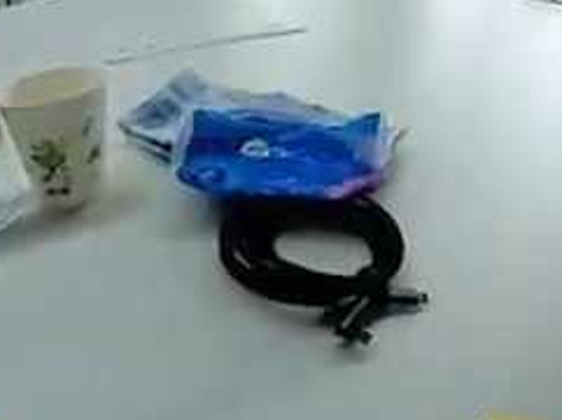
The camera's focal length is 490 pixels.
Which side edge of the image is the paper cup not close to, left or right? right
When swapping the blue plastic packet @ (234, 150) and the paper cup, which object travels toward the right of the frame: the paper cup or the blue plastic packet @ (234, 150)? the paper cup
